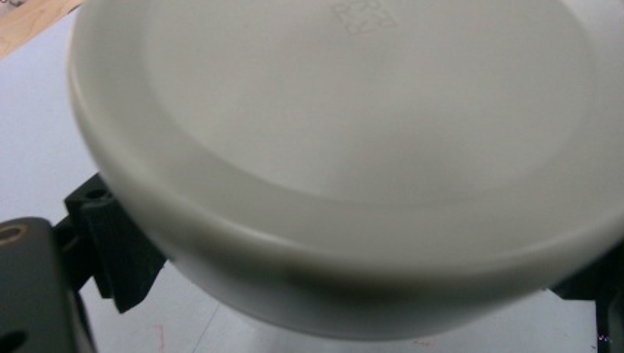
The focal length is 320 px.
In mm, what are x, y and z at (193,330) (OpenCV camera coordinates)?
(-67, 87, 180)

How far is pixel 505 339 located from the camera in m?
0.176

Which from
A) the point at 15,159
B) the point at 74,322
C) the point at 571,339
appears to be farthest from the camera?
the point at 15,159

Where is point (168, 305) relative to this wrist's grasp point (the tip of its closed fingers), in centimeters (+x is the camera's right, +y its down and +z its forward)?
(-8.9, 8.0, 7.9)

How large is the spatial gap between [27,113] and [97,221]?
276mm

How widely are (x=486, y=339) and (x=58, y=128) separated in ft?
1.108

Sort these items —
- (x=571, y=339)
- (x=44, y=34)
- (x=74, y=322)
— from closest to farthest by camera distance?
(x=74, y=322), (x=571, y=339), (x=44, y=34)

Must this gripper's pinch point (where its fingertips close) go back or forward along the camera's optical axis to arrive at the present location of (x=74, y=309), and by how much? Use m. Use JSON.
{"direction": "back", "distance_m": 0.051}

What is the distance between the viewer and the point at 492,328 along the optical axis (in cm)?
17.9

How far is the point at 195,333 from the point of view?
0.586ft

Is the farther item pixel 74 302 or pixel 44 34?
pixel 44 34

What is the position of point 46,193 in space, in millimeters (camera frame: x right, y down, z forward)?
(-189, 12, 225)

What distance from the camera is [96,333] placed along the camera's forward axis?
17.8 cm

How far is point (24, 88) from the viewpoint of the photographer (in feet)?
0.912

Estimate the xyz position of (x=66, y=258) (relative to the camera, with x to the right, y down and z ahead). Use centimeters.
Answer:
(-5.4, 1.8, 7.0)

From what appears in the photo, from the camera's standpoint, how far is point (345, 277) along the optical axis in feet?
0.197

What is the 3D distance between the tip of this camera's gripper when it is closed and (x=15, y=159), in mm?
265

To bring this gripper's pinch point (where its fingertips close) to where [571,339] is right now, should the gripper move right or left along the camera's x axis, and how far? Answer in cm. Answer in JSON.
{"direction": "right", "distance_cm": 14.0}

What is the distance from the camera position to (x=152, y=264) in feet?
0.277

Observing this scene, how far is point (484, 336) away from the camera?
17.7cm

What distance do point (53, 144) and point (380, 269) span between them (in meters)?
0.288

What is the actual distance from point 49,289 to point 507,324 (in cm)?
21.0

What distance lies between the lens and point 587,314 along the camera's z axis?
18.4 centimetres

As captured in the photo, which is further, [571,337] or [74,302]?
[571,337]

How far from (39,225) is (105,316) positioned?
0.463 feet

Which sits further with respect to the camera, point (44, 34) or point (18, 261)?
point (44, 34)

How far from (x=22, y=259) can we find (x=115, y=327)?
0.146m
